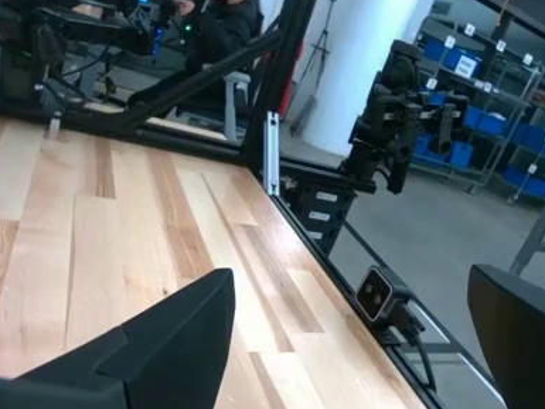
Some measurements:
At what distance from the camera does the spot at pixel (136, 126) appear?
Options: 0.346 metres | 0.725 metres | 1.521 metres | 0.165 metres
0.725 metres
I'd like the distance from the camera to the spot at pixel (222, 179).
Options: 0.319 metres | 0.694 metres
0.694 metres
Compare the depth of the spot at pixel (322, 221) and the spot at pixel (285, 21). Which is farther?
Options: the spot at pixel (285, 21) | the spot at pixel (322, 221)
the spot at pixel (322, 221)
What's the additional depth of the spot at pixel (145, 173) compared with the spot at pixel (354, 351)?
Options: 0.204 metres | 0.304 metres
0.204 metres
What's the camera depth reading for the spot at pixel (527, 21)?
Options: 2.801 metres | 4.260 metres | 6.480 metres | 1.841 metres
4.260 metres
